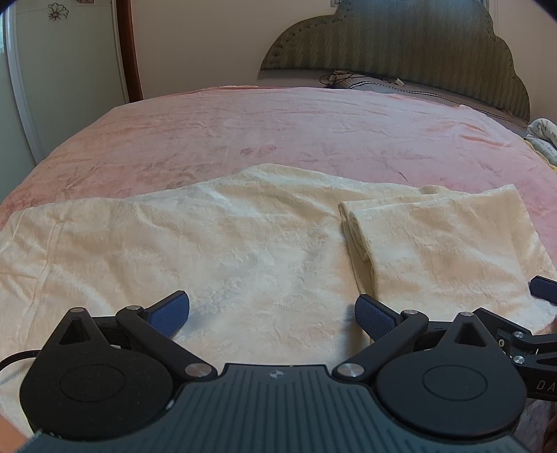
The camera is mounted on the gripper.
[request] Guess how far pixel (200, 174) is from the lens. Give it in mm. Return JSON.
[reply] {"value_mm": 283}
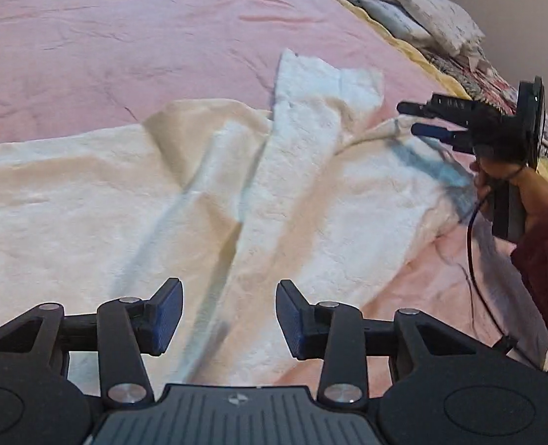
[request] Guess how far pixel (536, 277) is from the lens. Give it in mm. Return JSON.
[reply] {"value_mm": 307}
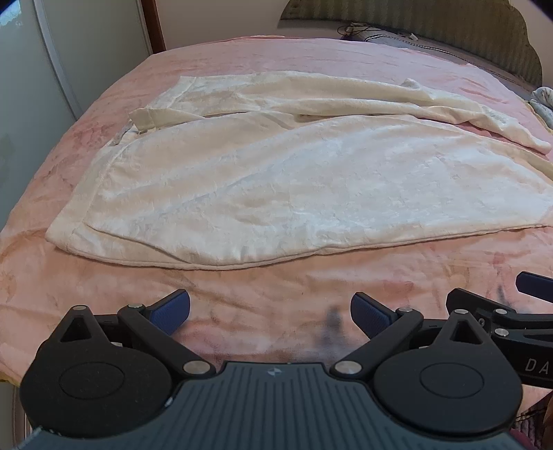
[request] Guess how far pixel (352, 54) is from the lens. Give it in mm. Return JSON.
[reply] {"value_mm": 525}
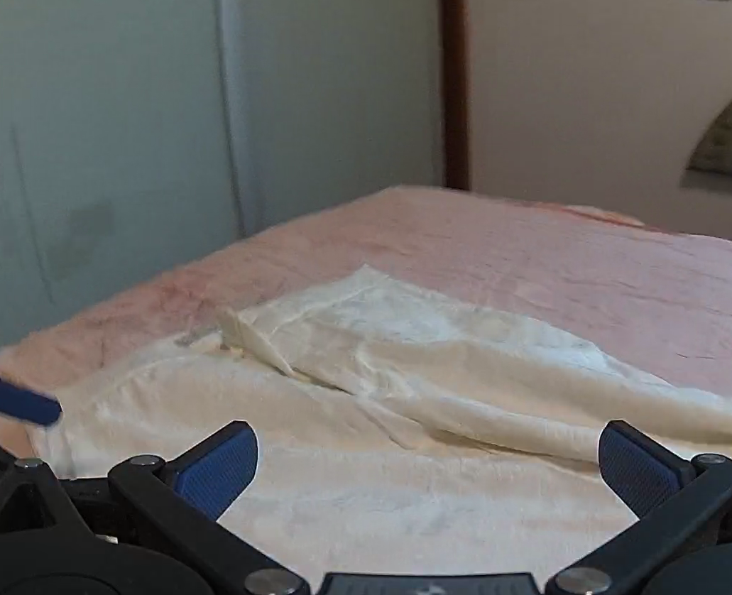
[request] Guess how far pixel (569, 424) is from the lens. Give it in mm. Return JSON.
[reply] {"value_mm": 319}
